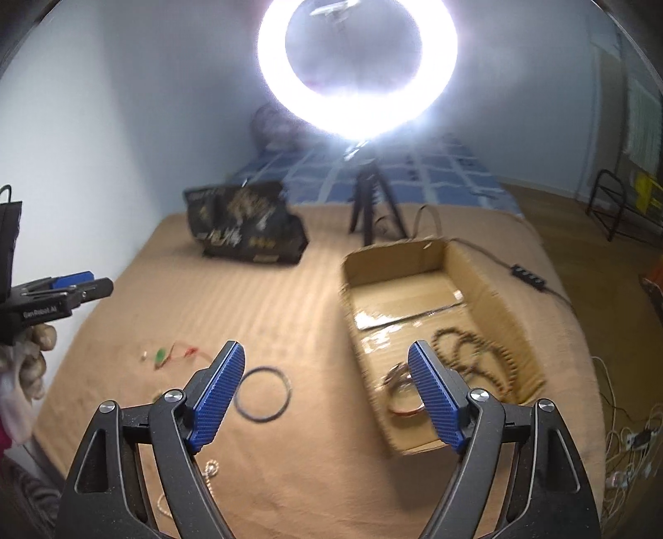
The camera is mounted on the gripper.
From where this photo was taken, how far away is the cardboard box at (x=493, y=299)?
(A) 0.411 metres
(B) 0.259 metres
B
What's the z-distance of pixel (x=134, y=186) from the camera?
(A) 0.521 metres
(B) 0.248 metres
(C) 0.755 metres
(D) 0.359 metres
A
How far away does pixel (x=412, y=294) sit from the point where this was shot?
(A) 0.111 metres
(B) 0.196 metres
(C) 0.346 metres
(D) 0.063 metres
C
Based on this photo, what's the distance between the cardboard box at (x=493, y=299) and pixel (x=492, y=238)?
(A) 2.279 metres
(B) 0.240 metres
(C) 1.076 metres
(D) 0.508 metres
B
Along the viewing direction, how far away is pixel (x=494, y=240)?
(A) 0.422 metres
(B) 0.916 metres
A
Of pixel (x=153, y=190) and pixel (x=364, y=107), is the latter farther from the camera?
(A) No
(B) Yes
A
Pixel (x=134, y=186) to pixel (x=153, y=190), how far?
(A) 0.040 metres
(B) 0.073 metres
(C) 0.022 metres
B
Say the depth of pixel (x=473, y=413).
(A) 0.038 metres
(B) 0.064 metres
B
